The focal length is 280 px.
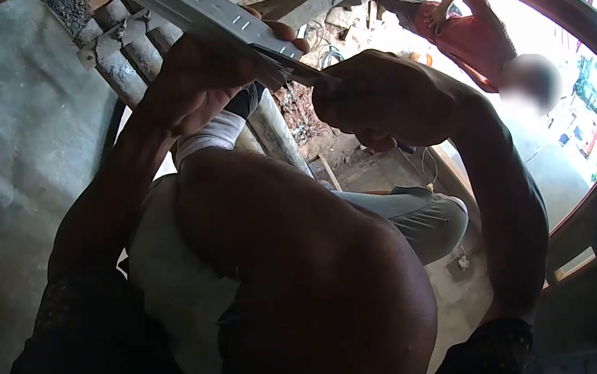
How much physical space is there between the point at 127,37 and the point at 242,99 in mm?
204

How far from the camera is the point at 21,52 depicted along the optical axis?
0.639m

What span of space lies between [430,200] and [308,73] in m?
0.333

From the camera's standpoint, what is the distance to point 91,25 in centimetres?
25.6

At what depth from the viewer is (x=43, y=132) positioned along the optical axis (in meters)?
0.750

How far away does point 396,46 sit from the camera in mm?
2287

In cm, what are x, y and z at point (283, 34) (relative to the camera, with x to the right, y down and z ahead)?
(-0.9, -13.1, 21.2)

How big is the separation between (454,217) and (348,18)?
198.0 cm

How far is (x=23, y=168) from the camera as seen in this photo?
2.011 feet

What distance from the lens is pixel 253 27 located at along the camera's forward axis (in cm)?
20.2

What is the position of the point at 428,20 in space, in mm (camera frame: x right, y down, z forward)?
(748, -840, 1161)

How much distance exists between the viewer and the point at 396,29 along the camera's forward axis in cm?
211.5

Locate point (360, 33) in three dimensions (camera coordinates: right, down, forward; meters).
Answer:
(0.579, -1.254, 2.031)

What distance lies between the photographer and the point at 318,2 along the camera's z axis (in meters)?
0.445

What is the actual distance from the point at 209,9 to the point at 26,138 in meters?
1.057

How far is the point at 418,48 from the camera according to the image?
237.7cm
